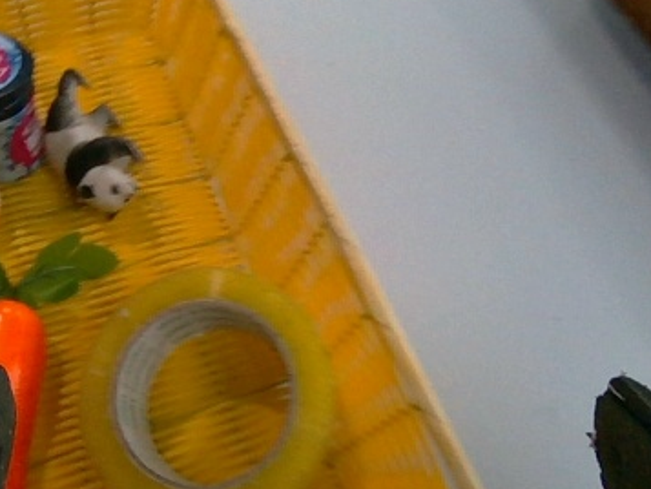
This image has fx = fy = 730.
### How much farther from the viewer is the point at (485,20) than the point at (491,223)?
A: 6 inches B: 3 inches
B

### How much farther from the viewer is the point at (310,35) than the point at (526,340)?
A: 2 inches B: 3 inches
B

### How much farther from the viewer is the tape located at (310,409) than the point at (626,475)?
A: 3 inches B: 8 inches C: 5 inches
B

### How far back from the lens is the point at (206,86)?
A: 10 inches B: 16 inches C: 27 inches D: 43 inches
B

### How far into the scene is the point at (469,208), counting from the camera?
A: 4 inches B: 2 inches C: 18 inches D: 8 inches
C

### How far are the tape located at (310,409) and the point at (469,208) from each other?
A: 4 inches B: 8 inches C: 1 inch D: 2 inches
B

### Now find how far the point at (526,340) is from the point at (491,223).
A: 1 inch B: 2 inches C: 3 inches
C

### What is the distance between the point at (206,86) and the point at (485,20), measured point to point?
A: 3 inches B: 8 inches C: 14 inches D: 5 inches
B

